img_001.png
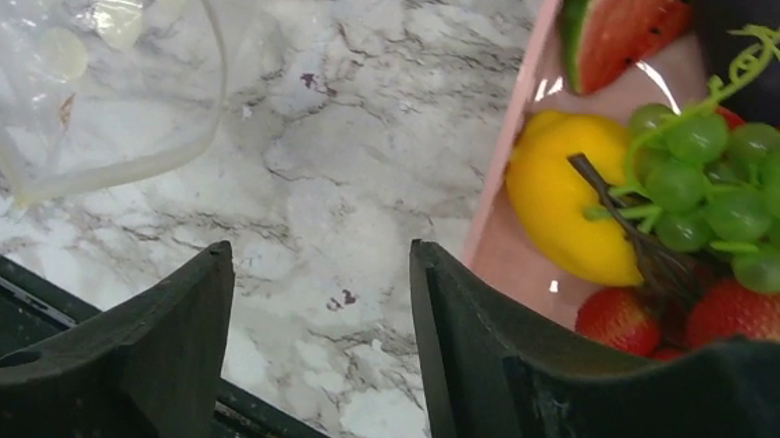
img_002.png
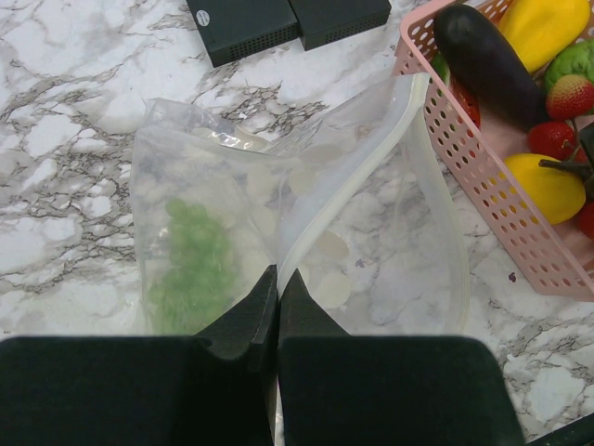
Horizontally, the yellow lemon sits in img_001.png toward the right.
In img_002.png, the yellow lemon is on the right.
